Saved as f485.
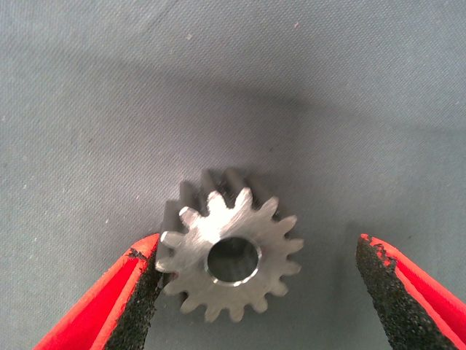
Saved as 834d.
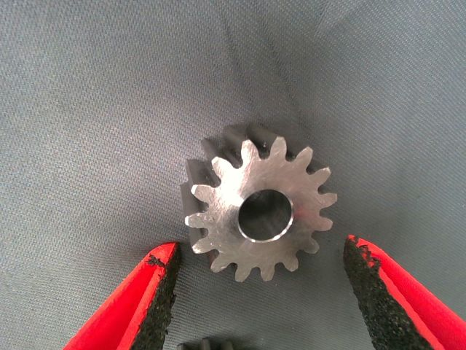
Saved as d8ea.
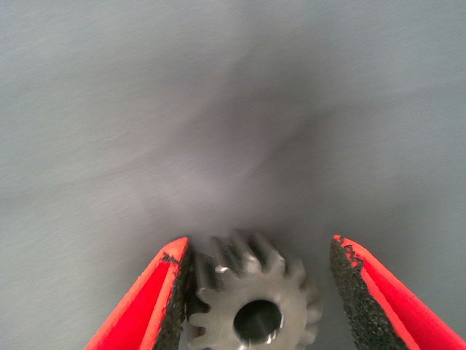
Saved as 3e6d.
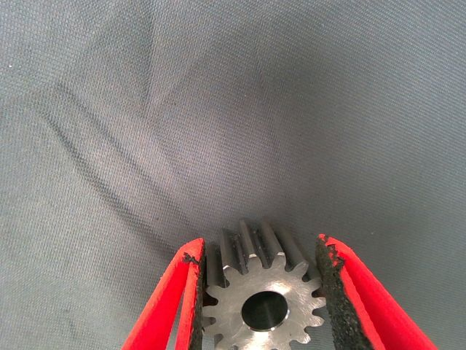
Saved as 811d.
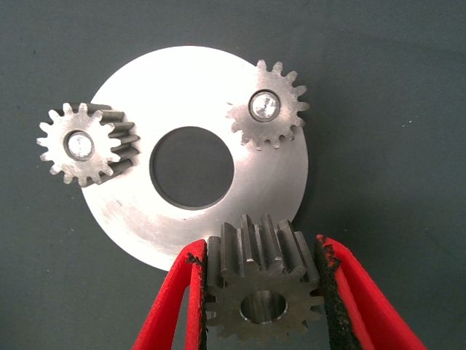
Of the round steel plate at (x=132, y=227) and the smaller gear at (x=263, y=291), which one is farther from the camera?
The round steel plate.
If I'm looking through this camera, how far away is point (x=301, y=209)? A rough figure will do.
Roughly 0.18 m.
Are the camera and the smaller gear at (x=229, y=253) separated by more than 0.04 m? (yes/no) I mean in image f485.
Yes.
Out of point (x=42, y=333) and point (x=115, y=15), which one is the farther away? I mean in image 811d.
Point (x=42, y=333).
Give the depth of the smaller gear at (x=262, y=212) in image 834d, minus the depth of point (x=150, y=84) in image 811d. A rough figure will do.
-0.07 m.
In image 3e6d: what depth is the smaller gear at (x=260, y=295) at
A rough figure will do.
Roughly 0.09 m.
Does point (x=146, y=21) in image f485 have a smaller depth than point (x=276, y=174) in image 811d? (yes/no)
Yes.
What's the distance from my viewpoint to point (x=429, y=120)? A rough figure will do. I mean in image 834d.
Roughly 0.11 m.
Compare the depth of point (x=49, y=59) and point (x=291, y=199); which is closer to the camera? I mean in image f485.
Point (x=49, y=59).
